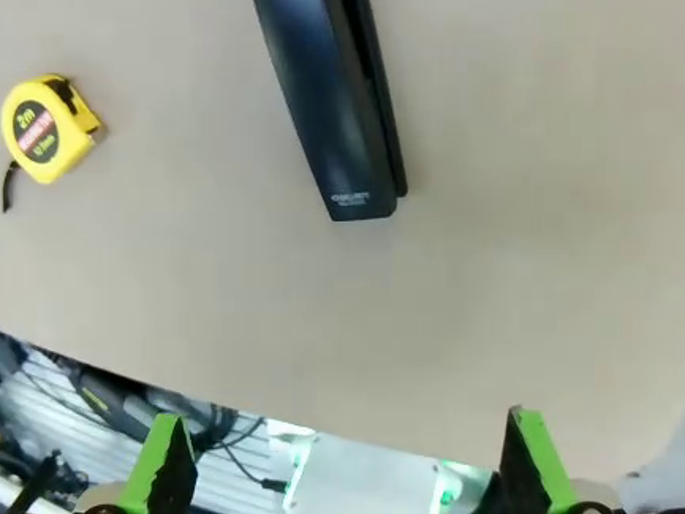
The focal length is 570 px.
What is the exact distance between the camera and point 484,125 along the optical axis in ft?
0.81

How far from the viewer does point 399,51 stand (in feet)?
0.79

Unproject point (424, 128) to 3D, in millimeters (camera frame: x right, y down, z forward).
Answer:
(37, -58, 254)

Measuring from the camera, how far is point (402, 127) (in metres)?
0.26

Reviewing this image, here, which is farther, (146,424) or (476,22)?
(146,424)

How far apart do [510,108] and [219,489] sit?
2.150 feet

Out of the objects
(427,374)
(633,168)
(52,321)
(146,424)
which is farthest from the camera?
(146,424)

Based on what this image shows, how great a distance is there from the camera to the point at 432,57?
23.7 cm

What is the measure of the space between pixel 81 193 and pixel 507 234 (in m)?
0.25

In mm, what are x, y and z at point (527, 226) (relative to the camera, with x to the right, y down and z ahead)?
(88, -14, 264)

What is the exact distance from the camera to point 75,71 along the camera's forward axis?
0.29m

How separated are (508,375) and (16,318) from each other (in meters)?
0.38

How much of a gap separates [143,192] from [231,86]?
0.297 feet

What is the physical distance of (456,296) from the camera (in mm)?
294

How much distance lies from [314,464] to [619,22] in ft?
1.53

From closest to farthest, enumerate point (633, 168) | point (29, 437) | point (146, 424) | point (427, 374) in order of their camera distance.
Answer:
point (633, 168) → point (427, 374) → point (146, 424) → point (29, 437)

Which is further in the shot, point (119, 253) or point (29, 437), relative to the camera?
point (29, 437)

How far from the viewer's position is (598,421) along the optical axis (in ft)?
1.02

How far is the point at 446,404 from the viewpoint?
33.3 centimetres

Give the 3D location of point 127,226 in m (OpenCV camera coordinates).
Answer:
(-0.131, -0.018, 0.335)

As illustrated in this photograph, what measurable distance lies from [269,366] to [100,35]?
8.71 inches

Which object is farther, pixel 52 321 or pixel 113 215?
pixel 52 321

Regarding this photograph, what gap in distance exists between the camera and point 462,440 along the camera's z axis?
0.35 metres
